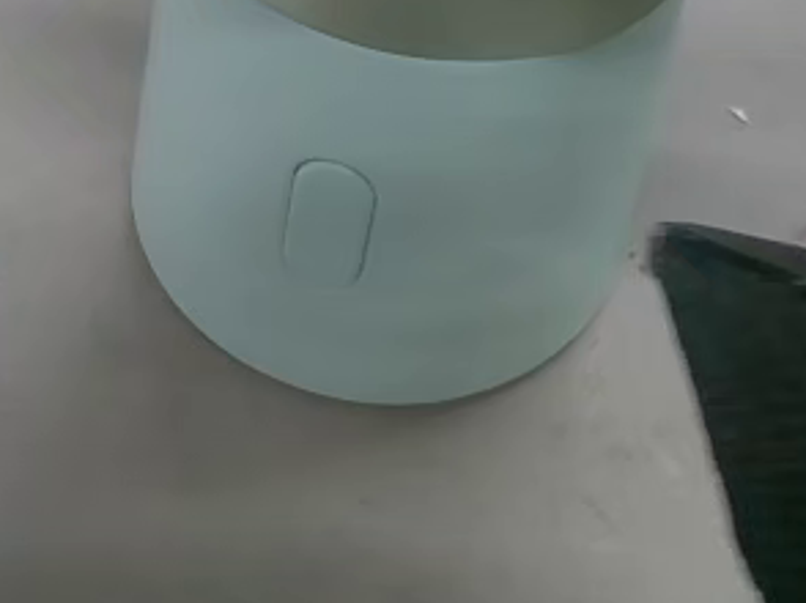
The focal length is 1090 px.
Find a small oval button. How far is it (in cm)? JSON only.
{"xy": [327, 223], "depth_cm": 13.3}
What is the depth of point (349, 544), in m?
0.14
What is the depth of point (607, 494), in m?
0.14
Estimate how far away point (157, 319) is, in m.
0.16
